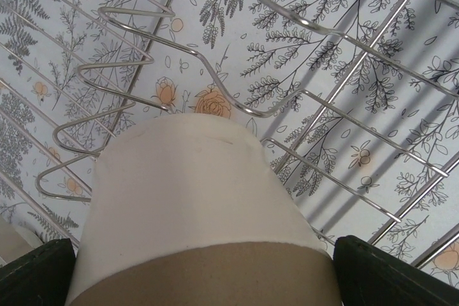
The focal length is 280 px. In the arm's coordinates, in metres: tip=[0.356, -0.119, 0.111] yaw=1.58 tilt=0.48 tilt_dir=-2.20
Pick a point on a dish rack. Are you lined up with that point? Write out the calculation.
Dish rack: at (104, 22)
Where the gripper would land: (260, 179)
Offset right in the picture: about -0.122 m
Offset up in the picture: about 0.116 m
Picture right, in the arm's axes = (cos(yaw), sin(yaw)) = (cos(1.58), sin(1.58)) = (-0.009, 1.000)
Picture up, in the arm's axes = (-sin(yaw), cos(yaw)) = (-1.000, -0.009)
Move = offset right * picture right + offset up * picture up = -0.122 * (-0.009, 1.000) + 0.116 * (-1.000, -0.009) = (-0.115, -0.123) m
Goal = tip + move = (0.356, -0.119) + (-0.115, -0.123) = (0.241, -0.242) m
Length of the move = sqrt((-0.115)^2 + (-0.123)^2) = 0.168 m
Lined up (within 0.02 m)? 0.168 >= 0.02, so no
